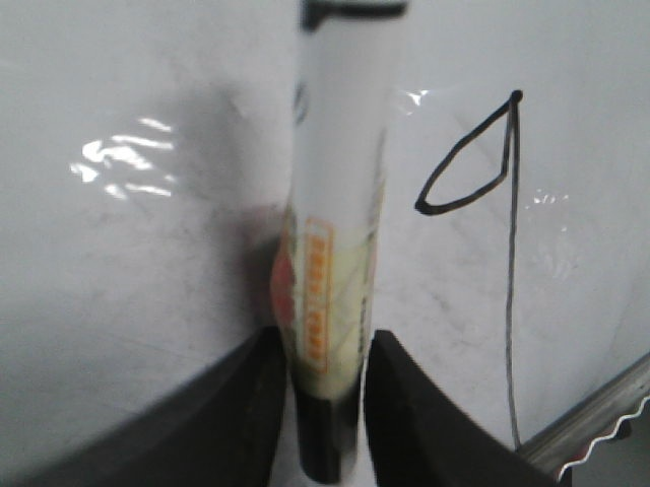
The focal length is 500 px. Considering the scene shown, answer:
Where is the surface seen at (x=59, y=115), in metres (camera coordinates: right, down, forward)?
(-0.050, -0.020, 0.095)

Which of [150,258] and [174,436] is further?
[150,258]

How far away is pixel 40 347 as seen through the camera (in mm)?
99

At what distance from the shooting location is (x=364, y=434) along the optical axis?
136 mm

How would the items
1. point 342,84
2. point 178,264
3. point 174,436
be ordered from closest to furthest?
point 174,436
point 342,84
point 178,264

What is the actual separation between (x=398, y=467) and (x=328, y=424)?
0.02m

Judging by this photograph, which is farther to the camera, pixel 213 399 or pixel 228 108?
pixel 228 108

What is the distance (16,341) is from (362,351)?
67 millimetres

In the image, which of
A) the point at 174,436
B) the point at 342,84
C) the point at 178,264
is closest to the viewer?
the point at 174,436

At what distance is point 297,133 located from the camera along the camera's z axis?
11.3 centimetres

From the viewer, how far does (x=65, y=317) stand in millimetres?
101

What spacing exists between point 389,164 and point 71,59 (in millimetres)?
81

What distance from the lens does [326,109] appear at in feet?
0.29

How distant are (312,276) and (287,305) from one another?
0.038 feet

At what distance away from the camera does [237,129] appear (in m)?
0.11

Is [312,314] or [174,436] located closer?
[174,436]

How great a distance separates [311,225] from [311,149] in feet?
0.04

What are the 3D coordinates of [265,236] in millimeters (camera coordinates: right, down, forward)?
(-15, 3, 121)

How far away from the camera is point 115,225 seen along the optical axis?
103 millimetres

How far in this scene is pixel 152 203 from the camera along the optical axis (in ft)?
0.35

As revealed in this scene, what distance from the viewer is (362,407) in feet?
0.38

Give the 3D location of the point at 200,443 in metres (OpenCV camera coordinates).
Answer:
(-0.017, 0.030, 0.069)

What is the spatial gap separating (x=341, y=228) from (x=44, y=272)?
5.8 centimetres
